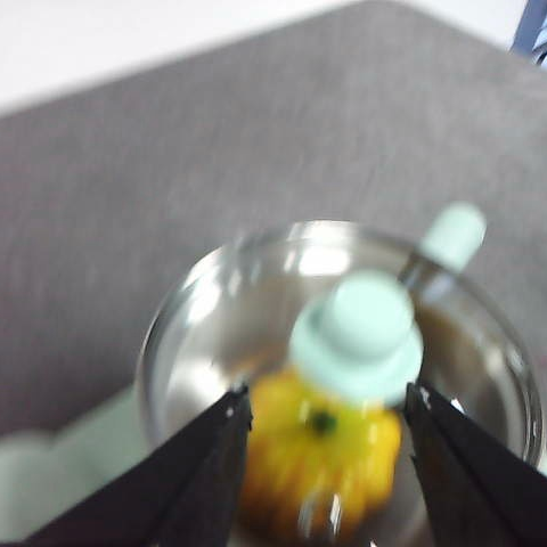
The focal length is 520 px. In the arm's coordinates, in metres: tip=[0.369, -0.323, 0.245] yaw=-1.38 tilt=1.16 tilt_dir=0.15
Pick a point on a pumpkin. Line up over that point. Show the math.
Pumpkin: at (301, 457)
Going straight down, the gripper lands at: (309, 541)
Offset right in the image ≈ -0.004 m
Offset up in the image ≈ 0.028 m
Image right, in the arm's axes = (cos(yaw), sin(yaw)) = (cos(-1.38), sin(-1.38)) = (0.190, -0.982)
Image up, in the arm's axes = (-sin(yaw), cos(yaw)) = (0.982, 0.190)
Move = offset right × image right + offset up × image up = -0.004 × (0.190, -0.982) + 0.028 × (0.982, 0.190) = (0.027, 0.009) m
Goal = tip + move = (0.369, -0.323) + (0.027, 0.009) = (0.396, -0.314) m
Length of the move = √(0.027² + 0.009²) = 0.028 m
Lined up before moving (within 0.02 m)? 0.028 ≥ 0.02, so no
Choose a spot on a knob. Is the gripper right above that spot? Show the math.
Knob: at (357, 335)
Going straight down, the gripper lands at: (309, 541)
Offset right in the image ≈ 0.011 m
Offset up in the image ≈ 0.041 m
Image right, in the arm's axes = (cos(yaw), sin(yaw)) = (cos(-1.38), sin(-1.38)) = (0.190, -0.982)
Image up, in the arm's axes = (-sin(yaw), cos(yaw)) = (0.982, 0.190)
Move = offset right × image right + offset up × image up = 0.011 × (0.190, -0.982) + 0.041 × (0.982, 0.190) = (0.042, -0.003) m
Goal = tip + move = (0.369, -0.323) + (0.042, -0.003) = (0.411, -0.326) m
Length of the move = √(0.042² + (-0.003)²) = 0.042 m
Lined up (within 0.02 m)? 0.042 ≥ 0.02, so no
